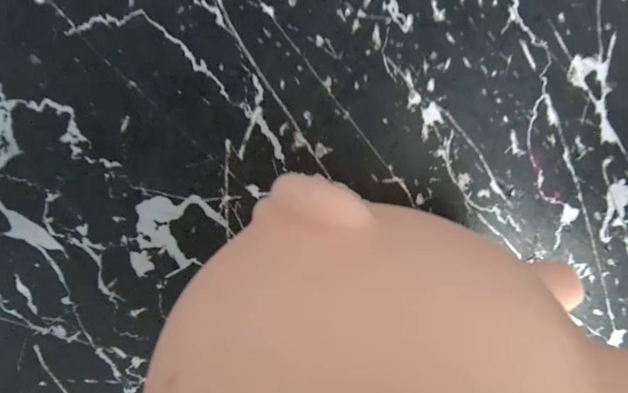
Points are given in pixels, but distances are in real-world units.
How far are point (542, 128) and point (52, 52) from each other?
0.142 metres

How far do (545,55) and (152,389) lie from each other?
138 millimetres

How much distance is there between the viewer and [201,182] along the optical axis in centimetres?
14.8

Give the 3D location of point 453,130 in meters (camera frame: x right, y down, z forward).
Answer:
(0.044, -0.018, 0.150)

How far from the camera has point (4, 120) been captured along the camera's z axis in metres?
0.142

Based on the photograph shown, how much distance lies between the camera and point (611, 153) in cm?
15.3

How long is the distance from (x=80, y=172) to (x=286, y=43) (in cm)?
6.8

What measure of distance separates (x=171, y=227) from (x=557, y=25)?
129mm

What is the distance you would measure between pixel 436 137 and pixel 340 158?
0.030 meters

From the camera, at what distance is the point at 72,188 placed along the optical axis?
5.75 inches

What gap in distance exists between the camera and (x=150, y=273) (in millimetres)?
151

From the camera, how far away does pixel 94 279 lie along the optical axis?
0.495 feet

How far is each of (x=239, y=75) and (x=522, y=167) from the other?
91 mm

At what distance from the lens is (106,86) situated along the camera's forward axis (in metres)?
0.142

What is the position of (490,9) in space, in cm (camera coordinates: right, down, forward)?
(5.2, -5.0, 14.5)

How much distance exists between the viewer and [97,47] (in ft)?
0.462

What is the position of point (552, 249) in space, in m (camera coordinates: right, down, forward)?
(0.083, 0.017, 0.158)

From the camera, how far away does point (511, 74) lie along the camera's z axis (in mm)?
148
